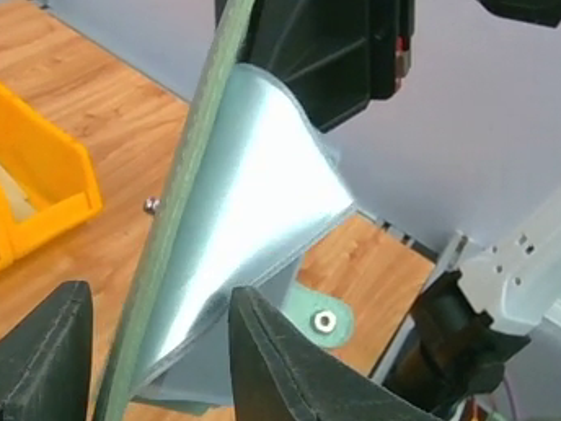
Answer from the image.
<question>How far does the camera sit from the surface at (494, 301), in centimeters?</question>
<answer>60.3 cm</answer>
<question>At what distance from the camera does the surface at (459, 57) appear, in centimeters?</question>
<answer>87.0 cm</answer>
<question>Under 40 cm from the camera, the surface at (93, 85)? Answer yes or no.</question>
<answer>No</answer>
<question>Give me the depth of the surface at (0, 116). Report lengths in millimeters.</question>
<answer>706 mm</answer>
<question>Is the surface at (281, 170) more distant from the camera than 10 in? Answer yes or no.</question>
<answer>No</answer>
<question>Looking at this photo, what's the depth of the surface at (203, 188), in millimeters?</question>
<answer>173 mm</answer>
